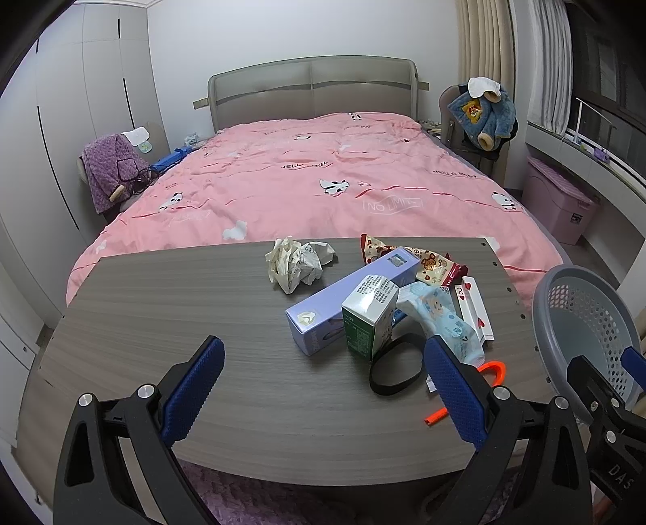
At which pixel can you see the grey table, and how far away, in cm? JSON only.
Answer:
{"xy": [162, 323], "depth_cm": 26.8}

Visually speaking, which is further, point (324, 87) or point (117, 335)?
point (324, 87)

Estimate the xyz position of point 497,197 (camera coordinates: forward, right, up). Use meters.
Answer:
(0.646, 0.573, 0.259)

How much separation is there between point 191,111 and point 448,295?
9.059 ft

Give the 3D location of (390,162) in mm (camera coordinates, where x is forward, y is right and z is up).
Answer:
(776, 228, 390)

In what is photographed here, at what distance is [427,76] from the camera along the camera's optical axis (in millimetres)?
1633

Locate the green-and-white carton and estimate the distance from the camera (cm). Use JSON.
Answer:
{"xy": [370, 319], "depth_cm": 16.6}

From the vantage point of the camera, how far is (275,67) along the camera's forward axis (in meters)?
1.56

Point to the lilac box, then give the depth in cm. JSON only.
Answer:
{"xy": [331, 302], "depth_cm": 22.3}

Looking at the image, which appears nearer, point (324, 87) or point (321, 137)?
point (321, 137)

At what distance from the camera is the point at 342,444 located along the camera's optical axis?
0.557 feet

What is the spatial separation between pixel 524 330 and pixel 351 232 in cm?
36.9

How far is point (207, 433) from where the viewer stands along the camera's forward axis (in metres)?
0.17

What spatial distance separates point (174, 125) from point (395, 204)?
2659mm

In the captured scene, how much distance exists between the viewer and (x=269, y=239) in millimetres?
478

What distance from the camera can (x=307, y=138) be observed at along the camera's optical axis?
1187 mm

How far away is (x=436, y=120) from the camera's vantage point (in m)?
1.92

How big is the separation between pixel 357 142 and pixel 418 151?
301 millimetres

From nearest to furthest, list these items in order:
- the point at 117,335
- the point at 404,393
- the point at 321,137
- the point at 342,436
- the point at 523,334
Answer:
1. the point at 342,436
2. the point at 404,393
3. the point at 523,334
4. the point at 117,335
5. the point at 321,137

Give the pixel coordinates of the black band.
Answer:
(394, 370)

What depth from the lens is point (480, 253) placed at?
0.32 meters
